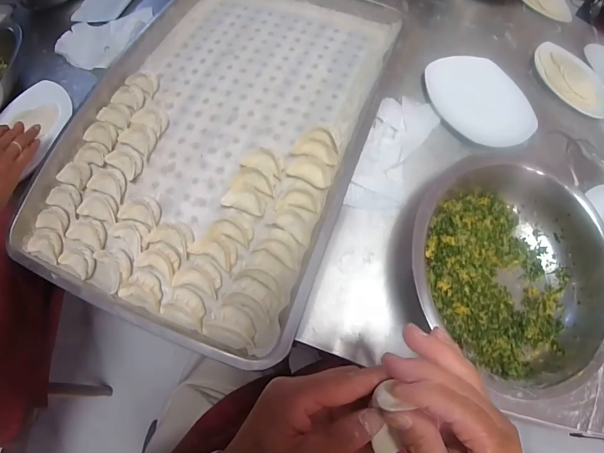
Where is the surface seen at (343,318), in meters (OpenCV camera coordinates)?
(0.050, 0.111, 0.464)

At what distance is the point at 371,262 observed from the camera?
47.0 centimetres

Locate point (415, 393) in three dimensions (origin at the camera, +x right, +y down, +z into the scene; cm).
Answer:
(6.1, 9.1, 19.4)

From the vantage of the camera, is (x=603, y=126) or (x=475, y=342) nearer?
(x=475, y=342)

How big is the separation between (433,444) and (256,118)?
444 mm

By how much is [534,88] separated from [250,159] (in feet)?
1.697

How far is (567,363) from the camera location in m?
0.354

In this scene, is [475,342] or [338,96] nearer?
[475,342]

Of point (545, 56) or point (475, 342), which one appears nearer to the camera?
point (475, 342)

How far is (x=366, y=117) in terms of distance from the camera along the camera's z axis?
477mm

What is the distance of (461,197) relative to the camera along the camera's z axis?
1.441ft

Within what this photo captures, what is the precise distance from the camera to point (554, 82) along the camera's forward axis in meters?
0.589

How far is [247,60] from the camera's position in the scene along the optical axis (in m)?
0.558

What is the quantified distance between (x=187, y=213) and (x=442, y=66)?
427mm

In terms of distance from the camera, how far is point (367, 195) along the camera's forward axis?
0.474 meters

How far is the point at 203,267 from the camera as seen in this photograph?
408mm

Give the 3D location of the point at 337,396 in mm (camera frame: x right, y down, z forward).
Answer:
(19, 101, 217)

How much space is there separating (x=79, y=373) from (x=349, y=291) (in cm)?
89.8

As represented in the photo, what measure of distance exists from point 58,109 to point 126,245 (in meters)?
0.278

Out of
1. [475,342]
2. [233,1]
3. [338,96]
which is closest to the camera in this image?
[475,342]

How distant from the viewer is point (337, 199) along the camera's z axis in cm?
42.1

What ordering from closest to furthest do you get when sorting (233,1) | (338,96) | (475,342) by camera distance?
(475,342) → (338,96) → (233,1)

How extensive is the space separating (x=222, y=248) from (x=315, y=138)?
177 mm
